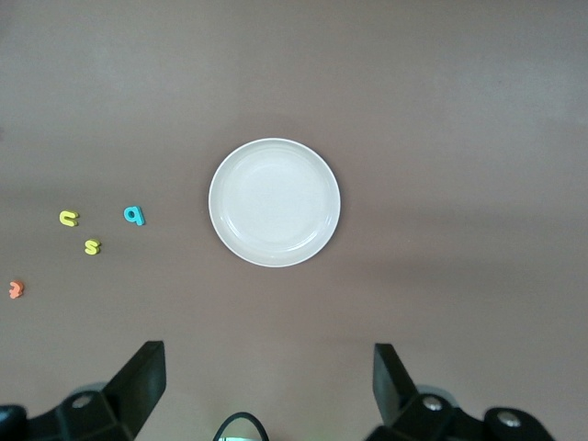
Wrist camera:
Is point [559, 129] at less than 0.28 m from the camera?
nope

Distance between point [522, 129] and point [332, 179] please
approximately 29.1 cm

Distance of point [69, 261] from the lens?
approximately 59.5 cm

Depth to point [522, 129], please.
approximately 52.2 cm

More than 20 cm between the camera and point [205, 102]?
yep

